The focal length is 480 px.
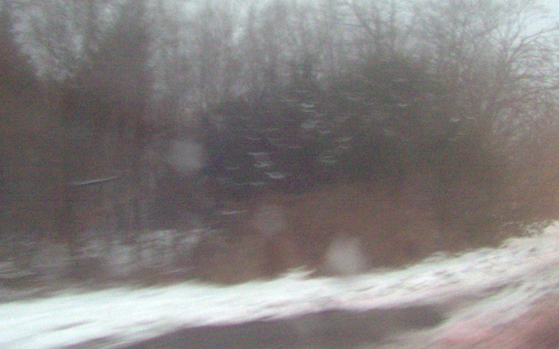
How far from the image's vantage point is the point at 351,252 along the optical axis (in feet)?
26.1

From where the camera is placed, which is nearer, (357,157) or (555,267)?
(555,267)

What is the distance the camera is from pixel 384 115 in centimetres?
1137

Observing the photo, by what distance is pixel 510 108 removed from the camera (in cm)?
1573

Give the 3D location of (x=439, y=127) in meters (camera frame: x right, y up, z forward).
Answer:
(3.81, 1.09, 12.38)

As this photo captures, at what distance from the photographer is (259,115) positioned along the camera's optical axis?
12005 mm

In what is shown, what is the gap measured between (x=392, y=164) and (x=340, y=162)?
45.7 inches

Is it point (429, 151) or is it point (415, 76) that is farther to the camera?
point (415, 76)

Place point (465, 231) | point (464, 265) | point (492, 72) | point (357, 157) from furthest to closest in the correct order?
point (492, 72) → point (465, 231) → point (357, 157) → point (464, 265)

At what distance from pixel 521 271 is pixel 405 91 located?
5596 mm

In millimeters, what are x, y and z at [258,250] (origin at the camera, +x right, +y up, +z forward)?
(-343, -1148, 7610)

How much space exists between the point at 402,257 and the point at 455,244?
3221 millimetres

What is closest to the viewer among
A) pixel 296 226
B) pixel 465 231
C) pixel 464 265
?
pixel 296 226

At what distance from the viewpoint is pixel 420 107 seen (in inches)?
476

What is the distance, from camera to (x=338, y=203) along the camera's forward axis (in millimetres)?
8890

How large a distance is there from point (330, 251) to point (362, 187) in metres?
2.21

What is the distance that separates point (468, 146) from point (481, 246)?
7.36 ft

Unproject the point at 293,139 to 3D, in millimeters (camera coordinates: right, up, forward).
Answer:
(295, 745, 10906)

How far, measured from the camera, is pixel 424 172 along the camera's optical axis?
37.8 feet

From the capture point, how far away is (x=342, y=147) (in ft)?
36.5

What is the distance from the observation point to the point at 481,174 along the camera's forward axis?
12.1 meters

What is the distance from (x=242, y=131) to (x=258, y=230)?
4.70 meters

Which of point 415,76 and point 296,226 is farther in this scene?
point 415,76
